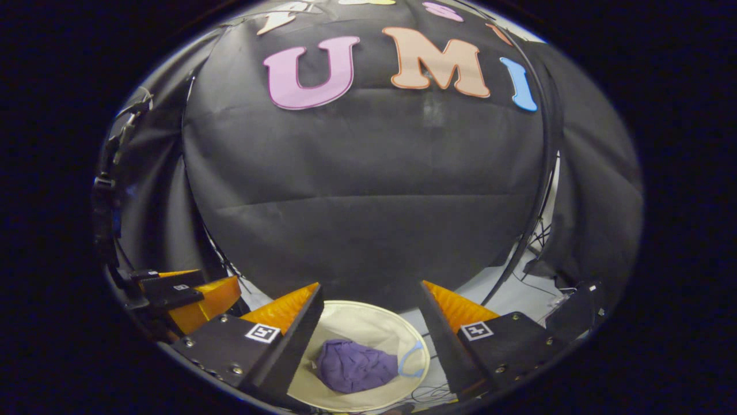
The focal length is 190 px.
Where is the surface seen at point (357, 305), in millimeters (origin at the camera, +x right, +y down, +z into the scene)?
(-32, 275, 418)

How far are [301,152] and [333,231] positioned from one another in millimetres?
274

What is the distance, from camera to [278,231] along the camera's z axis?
0.517 metres

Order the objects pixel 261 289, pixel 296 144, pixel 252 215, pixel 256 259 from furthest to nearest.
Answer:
pixel 261 289, pixel 256 259, pixel 252 215, pixel 296 144

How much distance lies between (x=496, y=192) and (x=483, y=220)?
12.3cm

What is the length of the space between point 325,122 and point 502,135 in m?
0.566

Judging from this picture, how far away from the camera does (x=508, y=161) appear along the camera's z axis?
48.1cm

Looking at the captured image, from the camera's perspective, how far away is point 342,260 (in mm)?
576

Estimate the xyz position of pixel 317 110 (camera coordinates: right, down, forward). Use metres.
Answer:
(-0.138, -0.303, 0.403)

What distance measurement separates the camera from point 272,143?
1.386 feet

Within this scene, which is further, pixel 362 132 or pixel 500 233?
pixel 500 233

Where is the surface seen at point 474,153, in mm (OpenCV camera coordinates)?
(321, -202, 470)

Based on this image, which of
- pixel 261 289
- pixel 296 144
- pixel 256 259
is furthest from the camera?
pixel 261 289

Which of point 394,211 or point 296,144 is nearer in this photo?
point 296,144

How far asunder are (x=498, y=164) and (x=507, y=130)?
0.152 metres

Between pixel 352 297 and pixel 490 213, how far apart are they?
630 millimetres

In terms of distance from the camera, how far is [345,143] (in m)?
0.445

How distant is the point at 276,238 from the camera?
1.722 ft

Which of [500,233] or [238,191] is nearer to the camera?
[238,191]

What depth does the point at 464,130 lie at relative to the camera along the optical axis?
17.40 inches

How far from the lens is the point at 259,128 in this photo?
15.75 inches

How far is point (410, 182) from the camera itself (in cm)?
49.6

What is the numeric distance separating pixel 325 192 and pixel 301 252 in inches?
9.38
